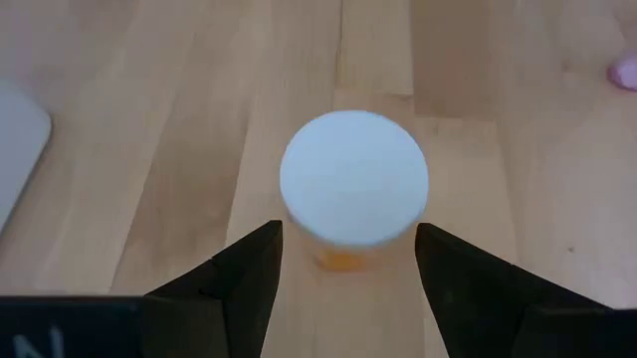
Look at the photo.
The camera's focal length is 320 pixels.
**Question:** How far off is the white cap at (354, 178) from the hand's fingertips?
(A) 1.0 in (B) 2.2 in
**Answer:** (A) 1.0 in

